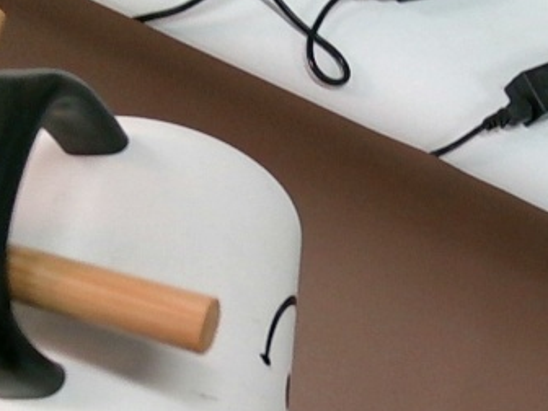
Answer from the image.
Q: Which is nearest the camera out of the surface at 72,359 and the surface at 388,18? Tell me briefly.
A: The surface at 72,359 is the nearer one.
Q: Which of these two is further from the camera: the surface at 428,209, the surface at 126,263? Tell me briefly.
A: My answer is the surface at 428,209.
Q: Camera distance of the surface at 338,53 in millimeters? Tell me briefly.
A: 577 mm, roughly.
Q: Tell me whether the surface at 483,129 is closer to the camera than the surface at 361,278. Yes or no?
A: no
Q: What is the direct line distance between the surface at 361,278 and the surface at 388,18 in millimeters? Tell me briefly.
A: I get 268 mm.
